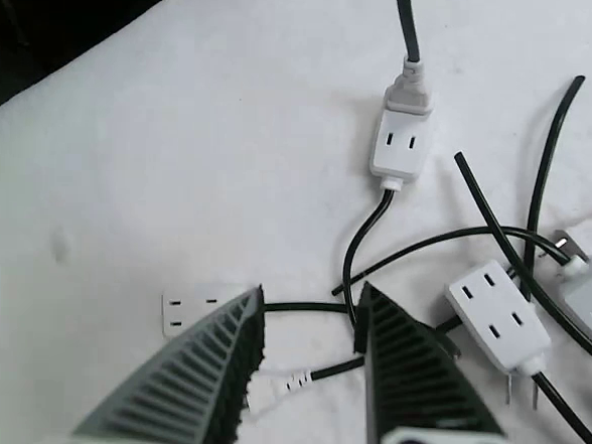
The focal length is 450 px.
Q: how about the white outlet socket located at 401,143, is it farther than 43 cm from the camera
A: No
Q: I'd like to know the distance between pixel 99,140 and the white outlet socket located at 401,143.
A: 20 cm
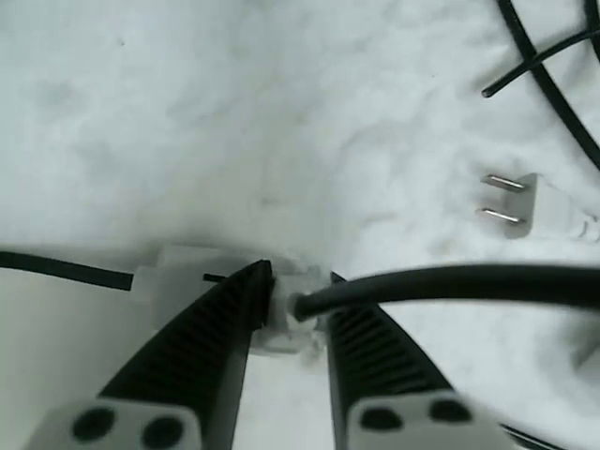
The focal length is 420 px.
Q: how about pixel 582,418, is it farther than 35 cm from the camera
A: No
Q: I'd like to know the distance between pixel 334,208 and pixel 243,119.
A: 4 cm
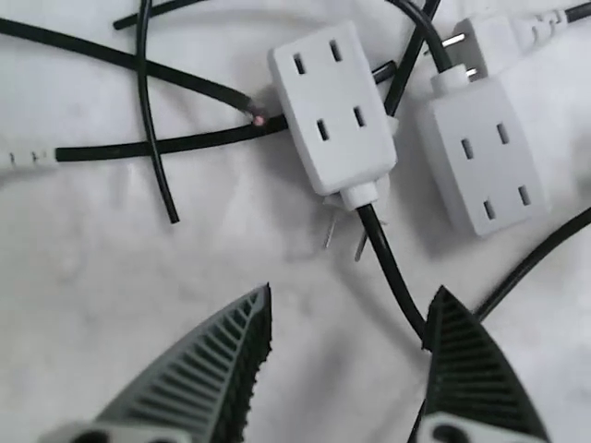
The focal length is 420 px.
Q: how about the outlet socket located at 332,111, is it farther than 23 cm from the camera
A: No
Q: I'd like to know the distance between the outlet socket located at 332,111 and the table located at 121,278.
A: 10 cm
